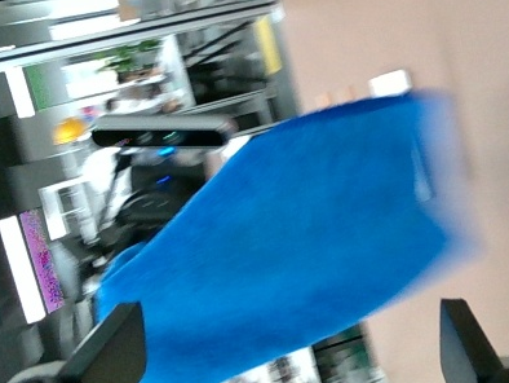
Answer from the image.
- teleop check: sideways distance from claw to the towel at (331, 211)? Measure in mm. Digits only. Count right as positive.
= +15
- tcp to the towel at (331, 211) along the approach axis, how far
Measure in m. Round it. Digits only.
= 0.09
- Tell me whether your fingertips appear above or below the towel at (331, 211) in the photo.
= below
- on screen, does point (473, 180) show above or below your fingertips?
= above
